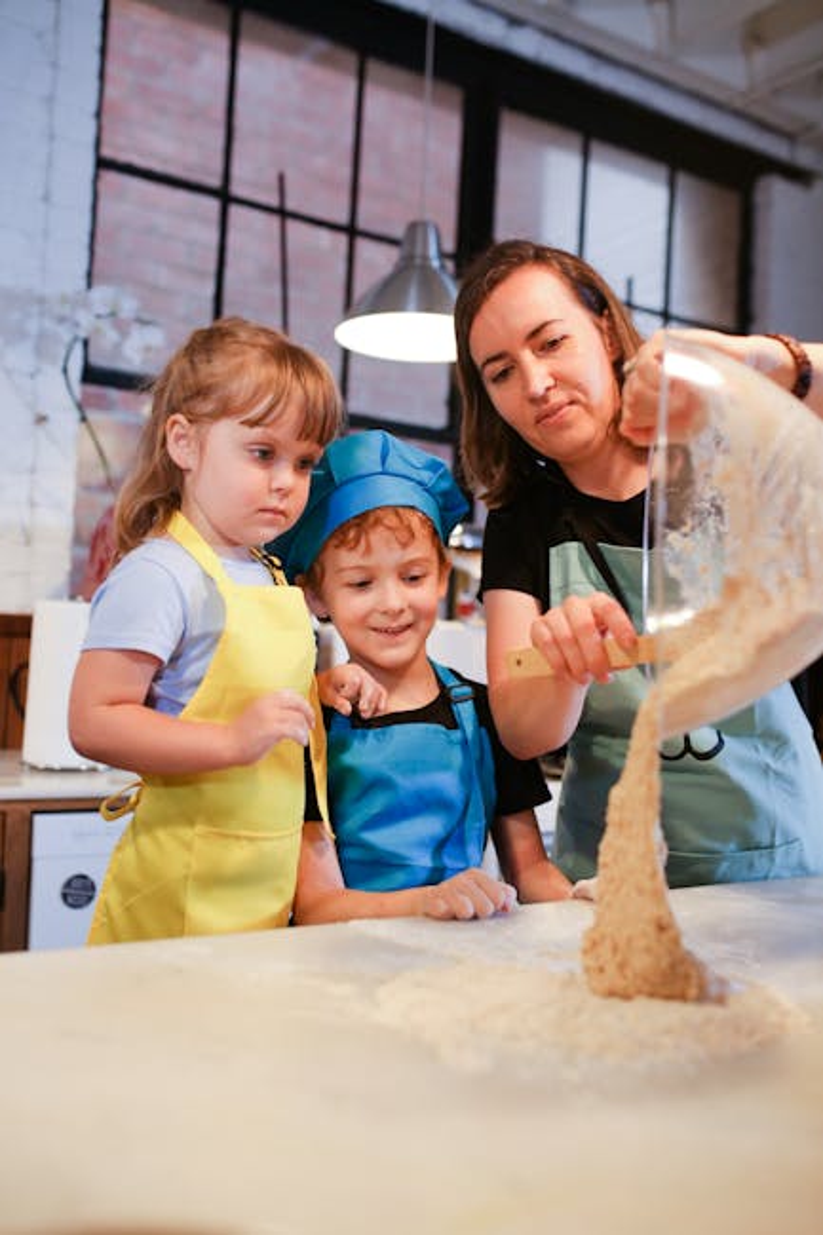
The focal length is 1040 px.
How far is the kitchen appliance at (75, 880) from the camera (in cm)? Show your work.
Opposite edges: (78, 810), (73, 948)
True size ≈ 28.8 cm
Size in pixels = √((78 − 73)² + (948 − 810)²) = 138 px
Depth = focal length × true size ÷ size in pixels = 1040 × 28.8 ÷ 138 = 217.0 cm
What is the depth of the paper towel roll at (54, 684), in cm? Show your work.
Opposite edges: (58, 600), (57, 770)
True size ≈ 37.0 cm
Size in pixels = √((58 − 57)² + (770 − 600)²) = 170 px
Depth = focal length × true size ÷ size in pixels = 1040 × 37.0 ÷ 170 = 226.4 cm
